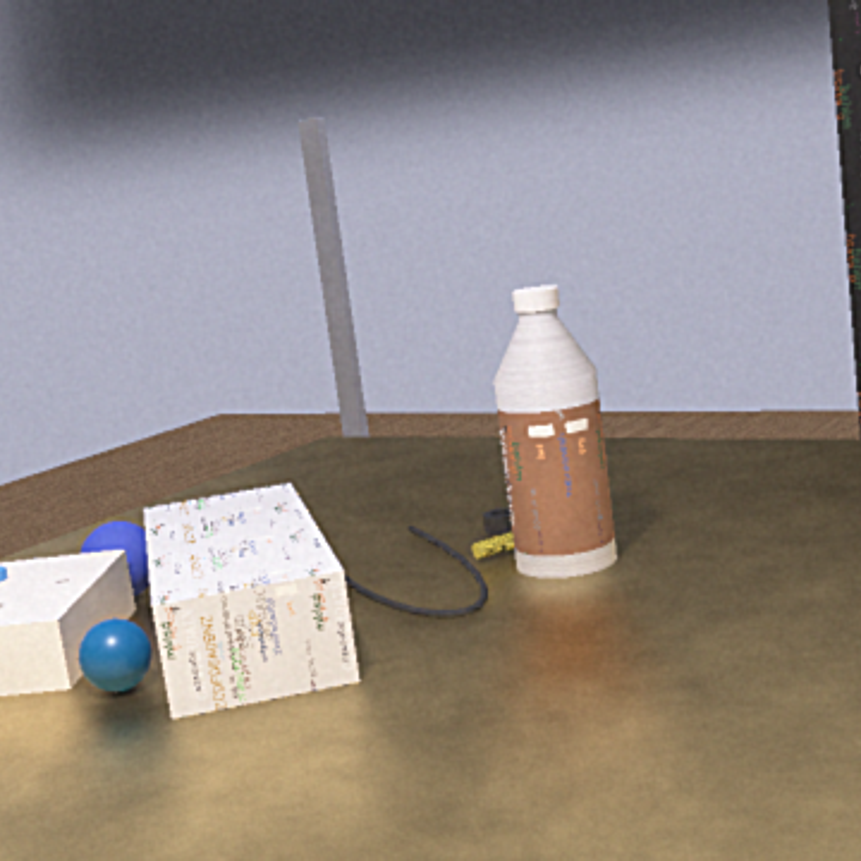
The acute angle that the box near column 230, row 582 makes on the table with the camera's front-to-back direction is 11°.
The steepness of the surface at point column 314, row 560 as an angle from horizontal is 1°.
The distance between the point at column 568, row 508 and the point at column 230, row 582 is 25.1 centimeters.
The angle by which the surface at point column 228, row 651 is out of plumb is 0°.
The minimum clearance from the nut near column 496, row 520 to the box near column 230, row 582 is 14.3 centimeters.
